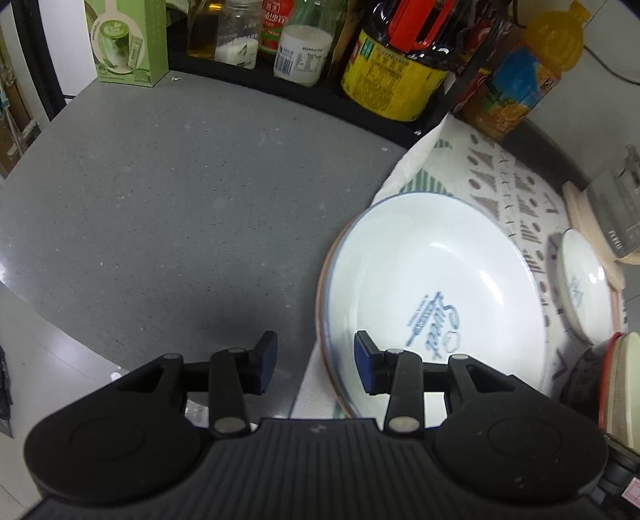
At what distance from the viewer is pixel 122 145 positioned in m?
0.213

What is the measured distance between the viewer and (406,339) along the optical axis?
0.638 feet

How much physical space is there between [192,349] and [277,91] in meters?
0.258

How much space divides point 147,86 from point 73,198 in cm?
15.5

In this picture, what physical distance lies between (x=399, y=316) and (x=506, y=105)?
0.331 meters

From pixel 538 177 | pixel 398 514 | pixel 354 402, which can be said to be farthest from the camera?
pixel 538 177

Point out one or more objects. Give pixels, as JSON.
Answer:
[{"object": "green box", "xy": [128, 41]}]

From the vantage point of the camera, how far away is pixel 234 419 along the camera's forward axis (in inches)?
2.43

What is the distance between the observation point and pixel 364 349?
4.72 inches

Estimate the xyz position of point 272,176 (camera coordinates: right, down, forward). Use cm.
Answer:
(-3.7, -7.5, 23.8)

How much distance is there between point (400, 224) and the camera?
0.685 feet

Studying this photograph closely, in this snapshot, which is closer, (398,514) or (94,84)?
(398,514)

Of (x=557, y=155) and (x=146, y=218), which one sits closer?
(x=146, y=218)

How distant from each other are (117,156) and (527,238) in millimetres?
451

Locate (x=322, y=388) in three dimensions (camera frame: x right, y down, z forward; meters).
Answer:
(0.004, 0.078, 0.180)

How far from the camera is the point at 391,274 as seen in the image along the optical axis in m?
0.209

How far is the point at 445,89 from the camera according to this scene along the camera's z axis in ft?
0.872

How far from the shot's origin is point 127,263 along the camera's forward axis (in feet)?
0.596
